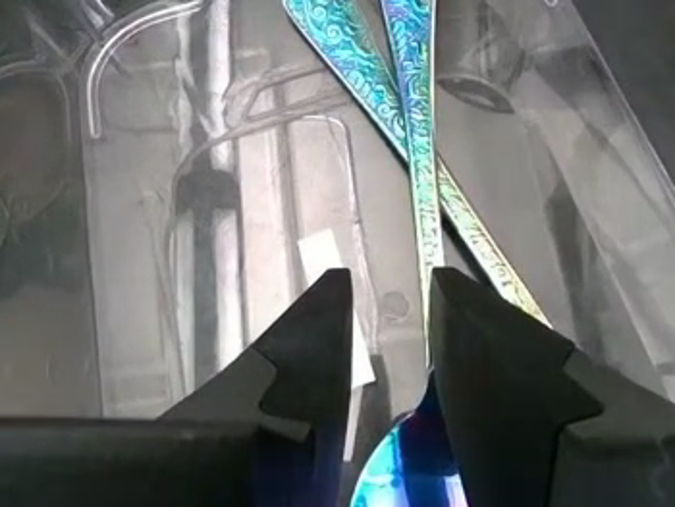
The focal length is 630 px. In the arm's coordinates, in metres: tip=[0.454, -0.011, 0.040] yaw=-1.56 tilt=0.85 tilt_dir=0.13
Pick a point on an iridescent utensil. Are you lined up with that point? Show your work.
Iridescent utensil: pixel (317, 0)
Going straight down, the gripper lands at: (397, 356)
Offset right in the image: about -0.020 m
Offset up in the image: about 0.111 m
Image right, in the arm's axes = (cos(yaw), sin(yaw)) = (cos(-1.56), sin(-1.56)) = (0.011, -1.000)
Image up, in the arm's axes = (-sin(yaw), cos(yaw)) = (1.000, 0.011)
Move = offset right * image right + offset up * image up = -0.020 * (0.011, -1.000) + 0.111 * (1.000, 0.011) = (0.111, 0.021) m
New position = tip + move = (0.454, -0.011) + (0.111, 0.021) = (0.565, 0.010) m
Length of the move = sqrt(0.111^2 + 0.021^2) = 0.113 m
Lined up (within 0.02 m)? 0.113 >= 0.02, so no
